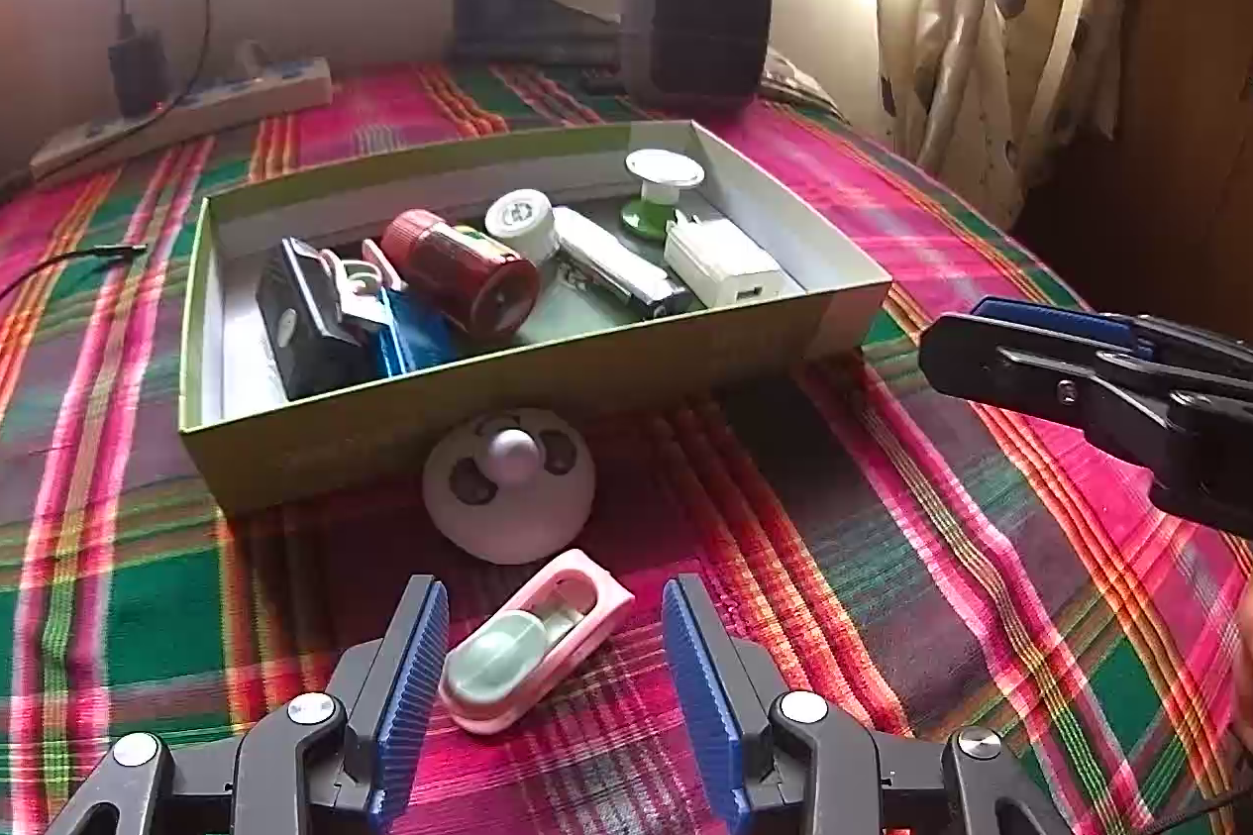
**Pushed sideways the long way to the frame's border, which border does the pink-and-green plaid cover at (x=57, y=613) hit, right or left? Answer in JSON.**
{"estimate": "right"}

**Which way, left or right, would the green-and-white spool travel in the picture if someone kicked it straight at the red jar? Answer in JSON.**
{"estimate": "left"}

